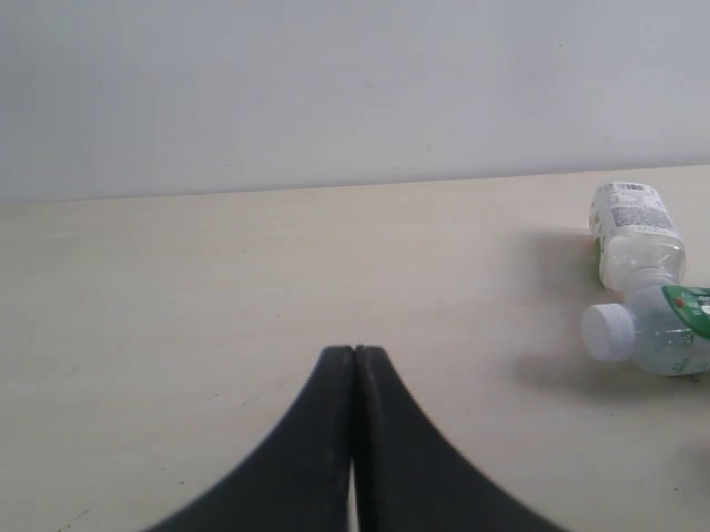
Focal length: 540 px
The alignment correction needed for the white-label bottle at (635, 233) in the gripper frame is 23.9cm right and 8.7cm down.
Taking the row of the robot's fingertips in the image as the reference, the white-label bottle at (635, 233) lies above it.
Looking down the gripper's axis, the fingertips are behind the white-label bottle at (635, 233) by 34.2cm.
